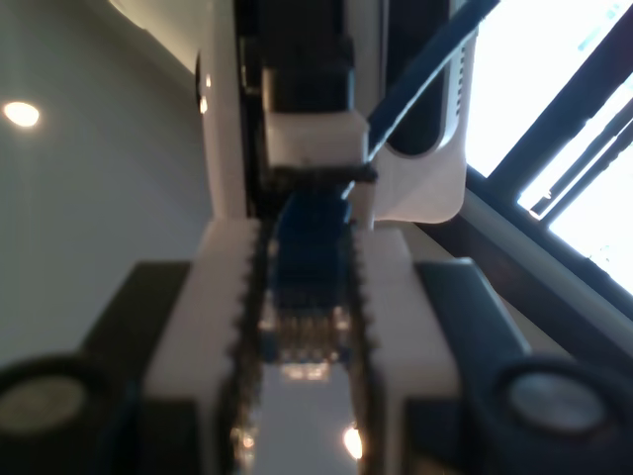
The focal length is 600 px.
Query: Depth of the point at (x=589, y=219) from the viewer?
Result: 2532 mm.
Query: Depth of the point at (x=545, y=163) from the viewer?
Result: 2538 mm.
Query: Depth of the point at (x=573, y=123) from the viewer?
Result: 2469 mm.
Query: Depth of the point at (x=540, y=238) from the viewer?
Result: 2561 mm.
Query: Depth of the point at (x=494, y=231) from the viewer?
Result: 2433 mm.
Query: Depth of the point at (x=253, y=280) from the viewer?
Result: 99 mm.
